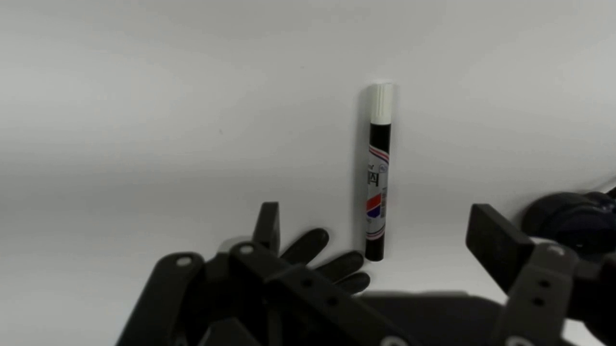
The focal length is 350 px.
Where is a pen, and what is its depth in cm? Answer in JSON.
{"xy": [381, 92], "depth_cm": 25.1}
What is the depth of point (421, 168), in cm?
27.9
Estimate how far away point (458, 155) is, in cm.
27.4
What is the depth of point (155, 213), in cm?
30.5
